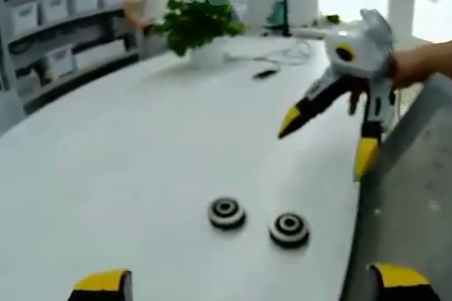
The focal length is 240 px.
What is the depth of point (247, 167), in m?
0.35
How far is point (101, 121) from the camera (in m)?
0.53
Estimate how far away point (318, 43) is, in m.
1.48
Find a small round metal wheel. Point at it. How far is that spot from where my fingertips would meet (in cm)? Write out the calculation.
Where the fingertips would meet: at (253, 273), depth: about 11.6 cm
Small round metal wheel: at (290, 228), depth: about 23.8 cm
Ahead = object depth - fingertip depth = 23.8 - 11.6 = 12.2 cm
Right of the fingertips: about 4.2 cm
Down from the fingertips: about 1.0 cm
Distance = sqrt(ahead^2 + right^2 + down^2) = sqrt(12.2^2 + 4.2^2 + 1.0^2) = 12.9 cm
